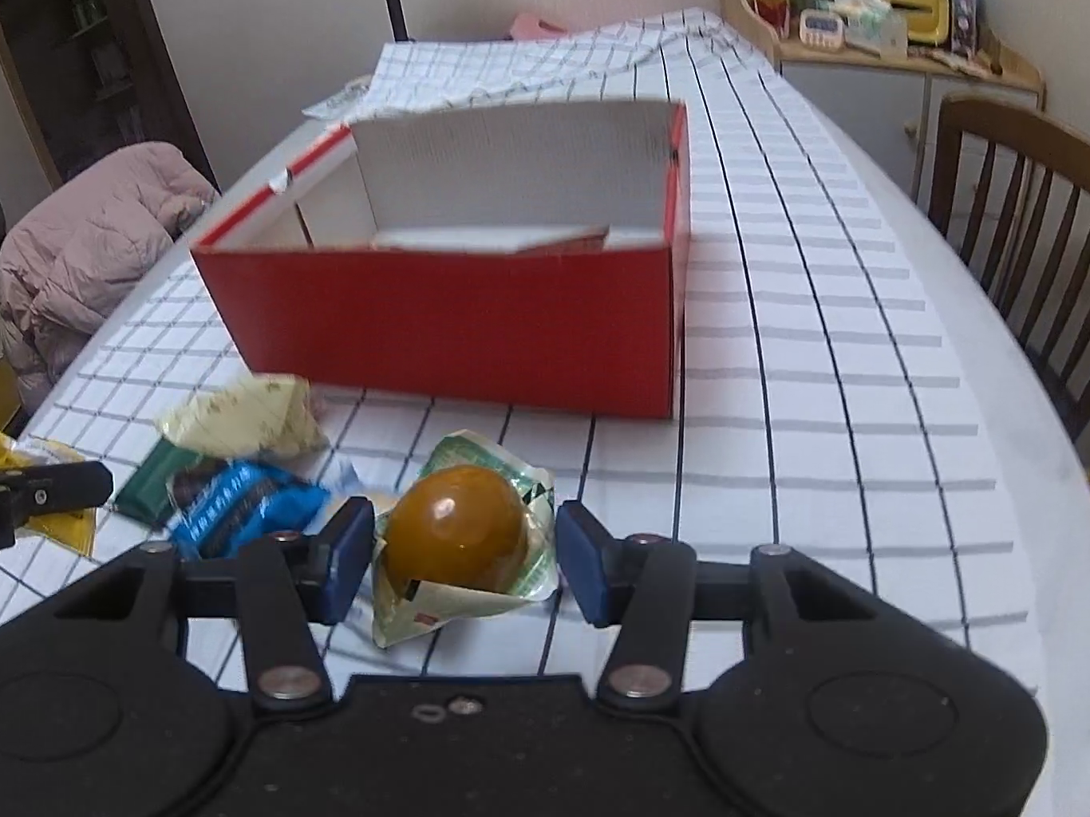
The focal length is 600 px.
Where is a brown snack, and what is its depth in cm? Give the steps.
Position in the image: (455, 529)
Edges: (385, 529), (525, 528)
Apparent span = √((525 - 385)² + (529 - 528)²) = 140 px
True span ≈ 3.4 cm
Distance = focal length · true span / apparent span = 600 · 3.4 / 140 = 14.6 cm
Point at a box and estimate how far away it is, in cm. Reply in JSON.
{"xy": [499, 295], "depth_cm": 27.5}
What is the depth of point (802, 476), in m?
0.258
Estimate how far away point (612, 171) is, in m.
0.429
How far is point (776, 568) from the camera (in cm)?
8.0
